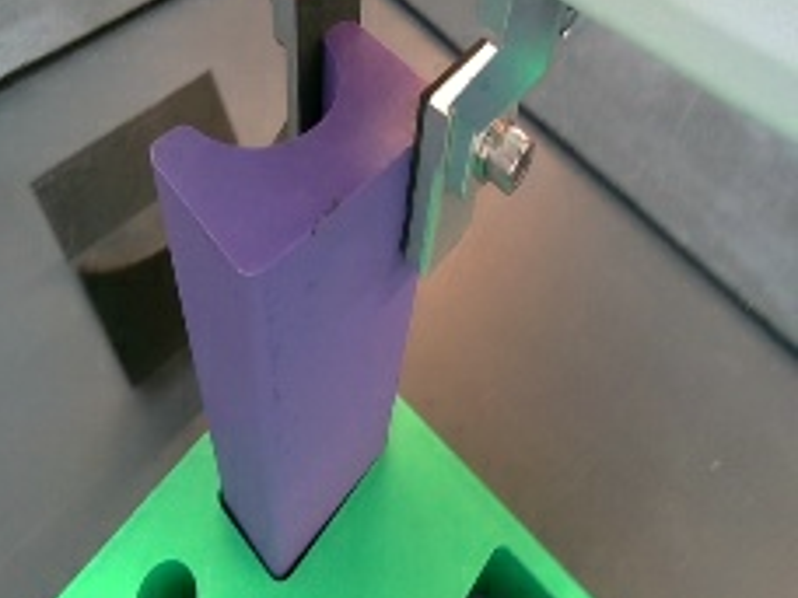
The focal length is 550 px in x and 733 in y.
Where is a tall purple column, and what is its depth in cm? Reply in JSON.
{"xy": [295, 278], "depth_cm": 11.1}
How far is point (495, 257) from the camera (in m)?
0.328
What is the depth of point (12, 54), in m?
0.399
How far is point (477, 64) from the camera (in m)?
0.111
